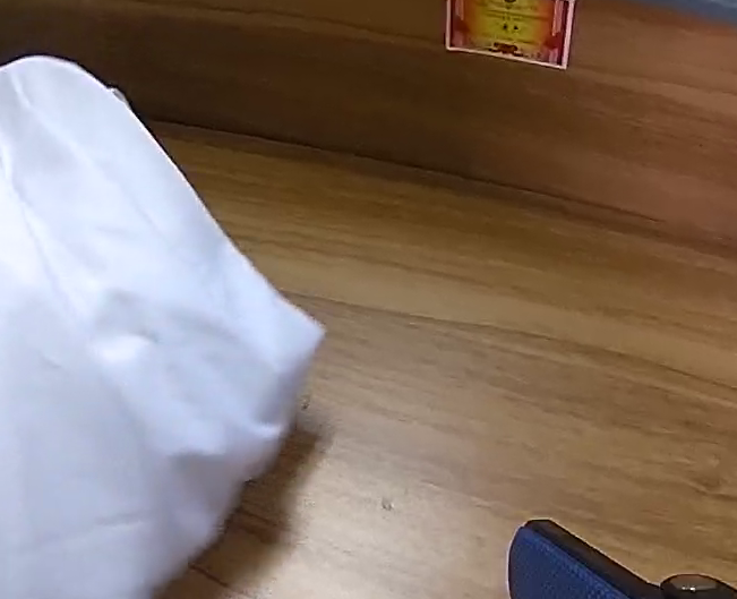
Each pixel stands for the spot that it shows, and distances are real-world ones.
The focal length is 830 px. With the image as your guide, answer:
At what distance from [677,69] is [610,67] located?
34 mm

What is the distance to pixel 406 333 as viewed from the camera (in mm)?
416

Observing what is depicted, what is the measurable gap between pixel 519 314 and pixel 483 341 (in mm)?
26

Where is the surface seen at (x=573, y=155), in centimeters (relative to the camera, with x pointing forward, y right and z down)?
(44.8, 11.3, -7.8)

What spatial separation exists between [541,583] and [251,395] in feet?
0.607

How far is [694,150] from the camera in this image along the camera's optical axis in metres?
0.417

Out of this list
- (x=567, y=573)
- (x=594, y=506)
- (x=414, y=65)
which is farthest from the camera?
(x=414, y=65)

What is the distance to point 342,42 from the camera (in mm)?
444

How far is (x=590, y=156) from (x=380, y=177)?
123 millimetres

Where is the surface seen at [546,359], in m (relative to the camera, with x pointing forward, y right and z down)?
(0.407, 0.087, 0.028)

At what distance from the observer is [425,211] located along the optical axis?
471mm

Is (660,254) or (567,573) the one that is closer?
(567,573)

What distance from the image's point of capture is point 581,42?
398mm

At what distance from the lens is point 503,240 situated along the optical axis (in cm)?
45.8

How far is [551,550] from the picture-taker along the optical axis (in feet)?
0.401

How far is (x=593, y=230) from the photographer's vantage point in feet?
1.522

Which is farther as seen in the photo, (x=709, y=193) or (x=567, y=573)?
(x=709, y=193)

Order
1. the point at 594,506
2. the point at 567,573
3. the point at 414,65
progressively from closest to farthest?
the point at 567,573, the point at 594,506, the point at 414,65

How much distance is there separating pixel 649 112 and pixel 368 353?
19.0 centimetres

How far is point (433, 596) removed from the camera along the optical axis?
1.075ft

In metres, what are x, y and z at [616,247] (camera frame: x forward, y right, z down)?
(0.456, 0.138, -0.029)

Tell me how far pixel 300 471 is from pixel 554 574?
0.832 feet

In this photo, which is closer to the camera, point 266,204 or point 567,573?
point 567,573
